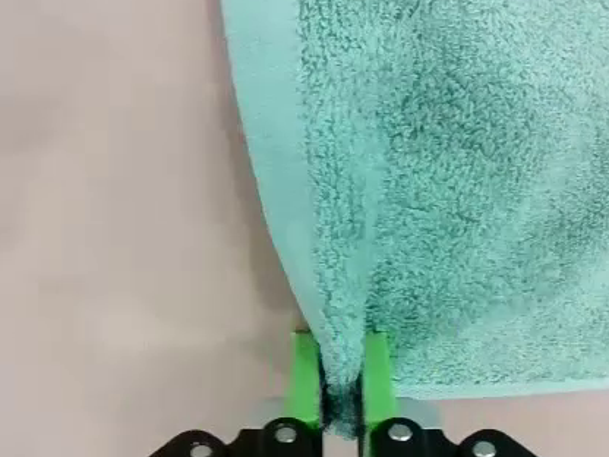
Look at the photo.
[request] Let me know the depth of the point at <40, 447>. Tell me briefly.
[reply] Looks like 17.4 centimetres.
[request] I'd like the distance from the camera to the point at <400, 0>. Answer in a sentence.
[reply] I'd estimate 11.1 centimetres.
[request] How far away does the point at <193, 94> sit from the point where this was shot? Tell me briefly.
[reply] Around 12.8 centimetres.
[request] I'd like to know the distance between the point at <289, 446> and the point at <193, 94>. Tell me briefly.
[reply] approx 8.6 centimetres
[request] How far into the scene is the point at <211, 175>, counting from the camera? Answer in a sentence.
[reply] It's about 13.6 centimetres away.
